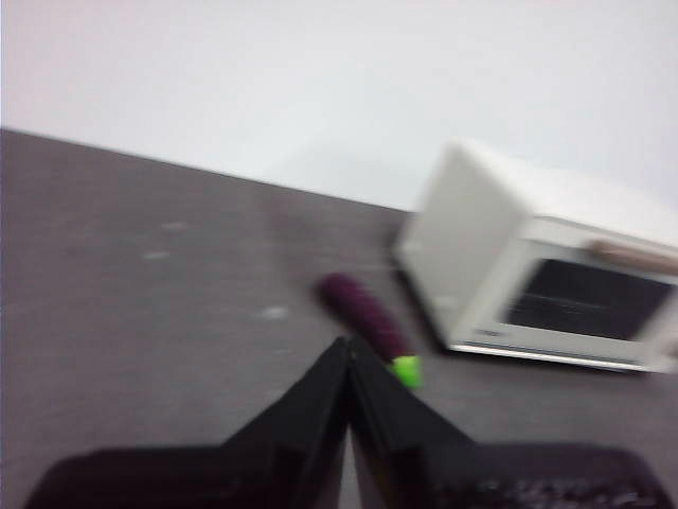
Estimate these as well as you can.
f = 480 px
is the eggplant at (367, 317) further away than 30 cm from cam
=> yes
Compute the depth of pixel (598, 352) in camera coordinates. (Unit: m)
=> Its depth is about 0.587 m.
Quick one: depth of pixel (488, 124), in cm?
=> Close to 85.5 cm.
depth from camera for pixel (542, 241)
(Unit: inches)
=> It's about 18.1 in away.
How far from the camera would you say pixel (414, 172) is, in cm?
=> Depth: 87.0 cm.
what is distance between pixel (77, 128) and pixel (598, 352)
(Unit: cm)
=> Roughly 74.9 cm.
